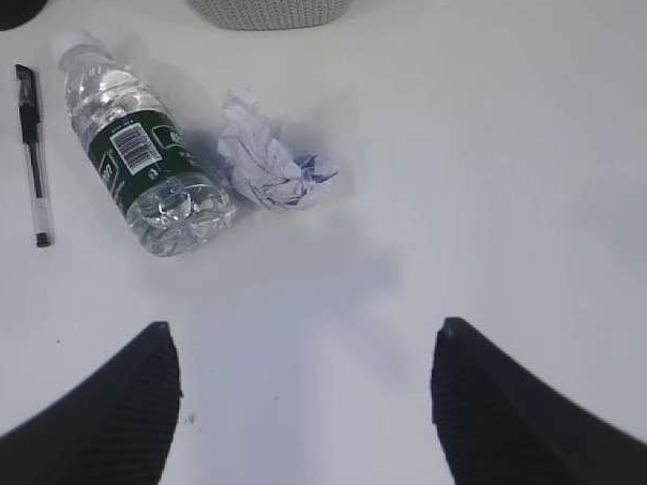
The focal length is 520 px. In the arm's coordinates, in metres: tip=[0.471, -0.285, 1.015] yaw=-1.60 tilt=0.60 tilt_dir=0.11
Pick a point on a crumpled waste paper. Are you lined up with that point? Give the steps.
Crumpled waste paper: pixel (271, 158)
Going straight down, the gripper lands at: (328, 321)
Offset right in the picture ≈ -0.031 m
Offset up in the picture ≈ 0.096 m
Picture right, in the arm's axes = (cos(yaw), sin(yaw)) = (cos(-1.60), sin(-1.60)) = (-0.029, -1.000)
Picture up, in the arm's axes = (-sin(yaw), cos(yaw)) = (1.000, -0.029)
Move = offset right × picture right + offset up × picture up = -0.031 × (-0.029, -1.000) + 0.096 × (1.000, -0.029) = (0.097, 0.028) m
Target = tip + move = (0.471, -0.285) + (0.097, 0.028) = (0.568, -0.257) m
Distance to move = √(0.097² + 0.028²) = 0.101 m
Lined up (within 0.02 m)? 0.101 ≥ 0.02, so no
